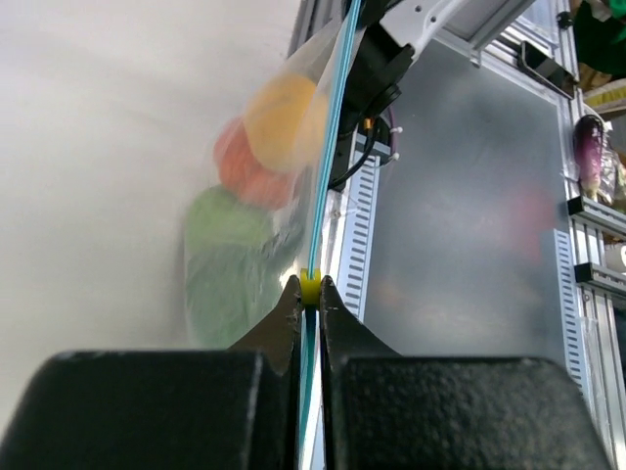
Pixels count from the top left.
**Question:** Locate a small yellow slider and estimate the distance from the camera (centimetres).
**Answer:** (309, 288), 13.1 centimetres

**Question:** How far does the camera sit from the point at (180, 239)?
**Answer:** 38.7 centimetres

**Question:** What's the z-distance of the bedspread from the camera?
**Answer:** no bedspread in this image

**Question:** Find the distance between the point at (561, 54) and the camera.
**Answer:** 83.5 centimetres

